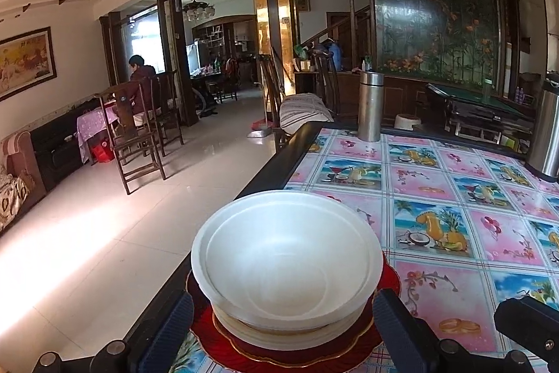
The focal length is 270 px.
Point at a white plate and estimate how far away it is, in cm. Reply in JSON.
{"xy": [289, 341], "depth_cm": 18.1}
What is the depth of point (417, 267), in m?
0.309
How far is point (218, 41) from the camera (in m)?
5.087
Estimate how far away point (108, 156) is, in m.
3.078
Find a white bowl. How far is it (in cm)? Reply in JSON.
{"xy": [282, 260], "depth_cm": 26.6}
